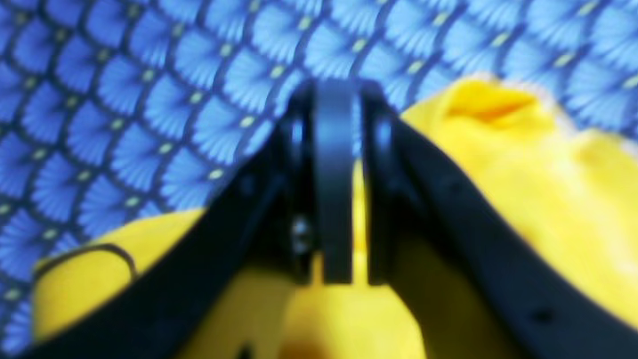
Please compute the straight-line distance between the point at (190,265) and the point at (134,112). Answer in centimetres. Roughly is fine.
18cm

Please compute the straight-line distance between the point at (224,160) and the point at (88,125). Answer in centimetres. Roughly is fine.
7cm

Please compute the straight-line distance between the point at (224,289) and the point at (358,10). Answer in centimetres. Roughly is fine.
18cm

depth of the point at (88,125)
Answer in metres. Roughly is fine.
0.23m

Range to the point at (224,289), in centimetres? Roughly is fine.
6cm

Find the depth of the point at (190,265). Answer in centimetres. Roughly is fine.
7cm

